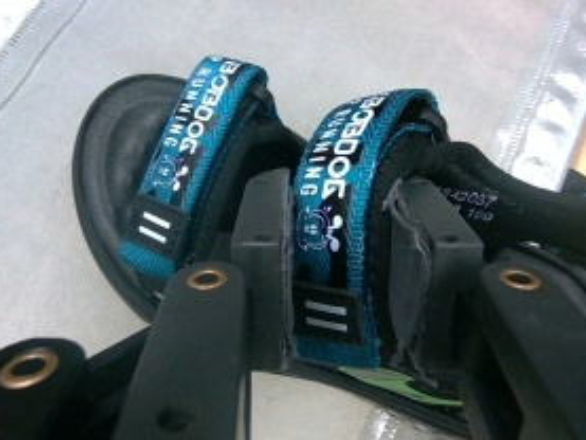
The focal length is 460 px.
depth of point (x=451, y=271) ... 0.08 m
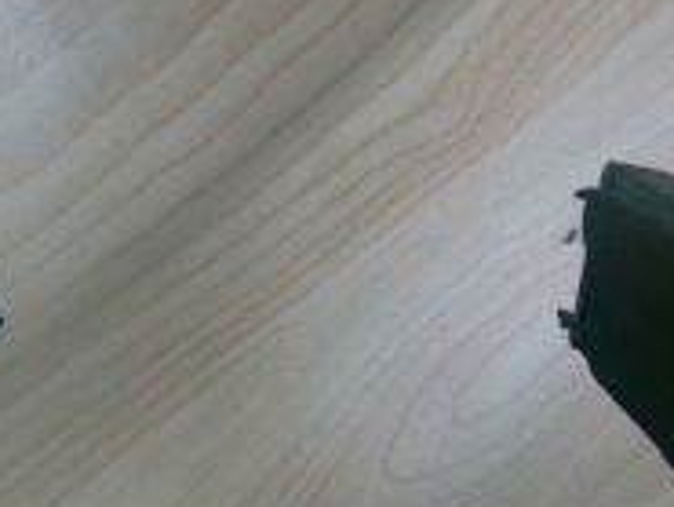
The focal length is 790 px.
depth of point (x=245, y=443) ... 0.19 m
